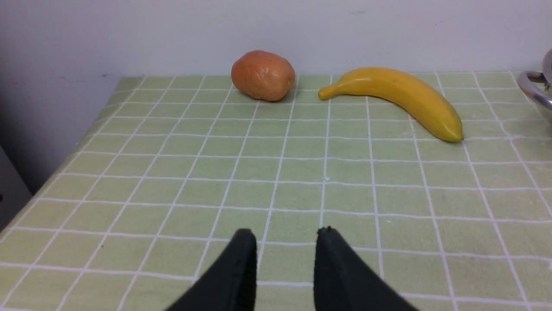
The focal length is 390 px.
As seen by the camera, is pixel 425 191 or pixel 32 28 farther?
pixel 32 28

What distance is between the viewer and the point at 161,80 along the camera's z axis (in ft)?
1.838

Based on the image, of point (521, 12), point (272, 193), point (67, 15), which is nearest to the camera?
point (272, 193)

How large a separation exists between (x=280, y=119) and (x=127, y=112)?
0.640 ft

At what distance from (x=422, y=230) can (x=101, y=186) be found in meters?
0.296

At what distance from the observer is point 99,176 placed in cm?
39.2

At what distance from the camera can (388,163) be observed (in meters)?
0.378

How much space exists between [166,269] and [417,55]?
1.348 ft

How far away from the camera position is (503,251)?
28.7 centimetres

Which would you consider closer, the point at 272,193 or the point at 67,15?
the point at 272,193

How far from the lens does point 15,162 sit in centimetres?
72.1

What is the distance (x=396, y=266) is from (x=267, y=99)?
0.269 m

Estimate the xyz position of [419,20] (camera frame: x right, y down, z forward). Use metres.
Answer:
(0.175, -0.173, 0.483)

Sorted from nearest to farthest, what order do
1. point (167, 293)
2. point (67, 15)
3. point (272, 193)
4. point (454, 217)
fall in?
point (167, 293) → point (454, 217) → point (272, 193) → point (67, 15)

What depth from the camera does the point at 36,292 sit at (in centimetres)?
28.7

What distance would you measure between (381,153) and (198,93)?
260mm

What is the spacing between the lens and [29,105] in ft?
2.059

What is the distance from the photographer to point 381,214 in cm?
32.4

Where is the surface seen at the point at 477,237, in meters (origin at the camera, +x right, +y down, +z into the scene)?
(0.152, 0.059, 0.299)

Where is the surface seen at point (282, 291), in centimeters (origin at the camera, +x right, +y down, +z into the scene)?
(0.3, 9.2, 27.4)

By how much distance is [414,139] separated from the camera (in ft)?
1.325

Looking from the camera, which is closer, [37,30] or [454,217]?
[454,217]

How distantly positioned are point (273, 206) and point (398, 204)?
0.107 m
